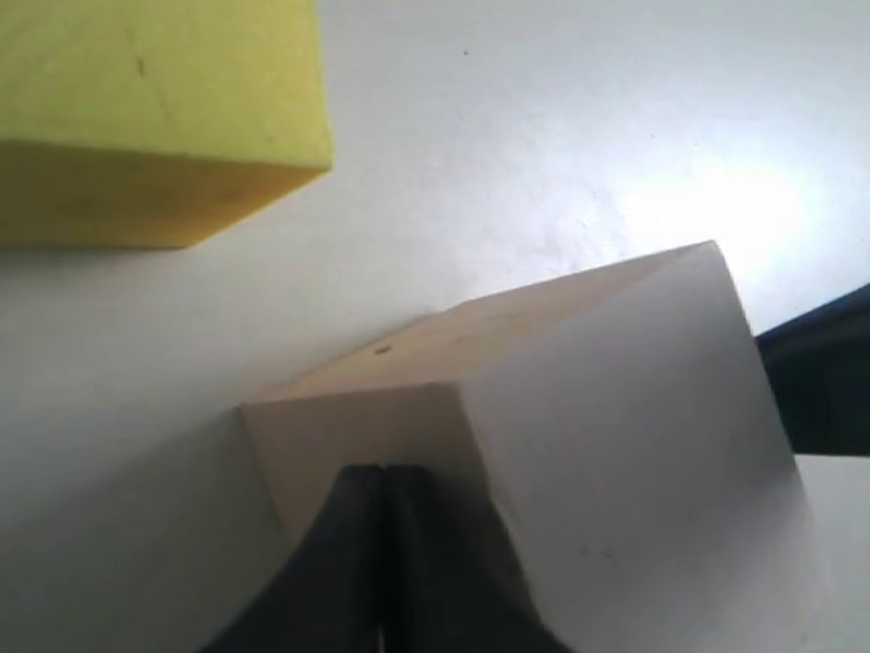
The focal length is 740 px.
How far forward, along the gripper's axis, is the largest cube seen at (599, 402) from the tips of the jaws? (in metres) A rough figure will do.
Close to 0.01 m.

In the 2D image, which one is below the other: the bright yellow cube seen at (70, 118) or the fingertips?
In the 2D image, the fingertips are below the bright yellow cube seen at (70, 118).

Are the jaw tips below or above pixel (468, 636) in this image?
The jaw tips appear above pixel (468, 636) in the image.

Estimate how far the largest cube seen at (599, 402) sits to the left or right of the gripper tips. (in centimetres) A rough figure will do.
3 cm right to line up with the largest cube seen at (599, 402).

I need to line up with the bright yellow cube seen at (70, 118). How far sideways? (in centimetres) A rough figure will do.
4 cm left.

